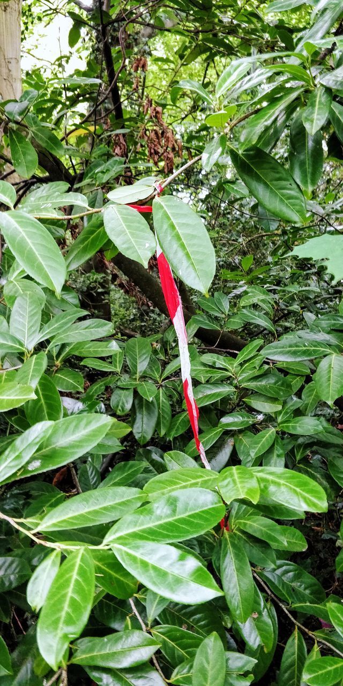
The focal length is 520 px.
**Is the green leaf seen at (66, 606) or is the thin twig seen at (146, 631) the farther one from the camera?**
the thin twig

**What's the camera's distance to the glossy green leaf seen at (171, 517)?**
approx. 21.6 inches

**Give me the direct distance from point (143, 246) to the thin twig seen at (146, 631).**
approx. 20.1 inches

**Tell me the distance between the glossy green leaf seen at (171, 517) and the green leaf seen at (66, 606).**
approx. 5.3 inches

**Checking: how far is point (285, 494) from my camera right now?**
approx. 24.2 inches

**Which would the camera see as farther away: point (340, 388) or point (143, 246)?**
point (340, 388)

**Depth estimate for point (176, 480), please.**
approx. 25.5 inches

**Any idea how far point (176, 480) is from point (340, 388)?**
approx. 16.3 inches

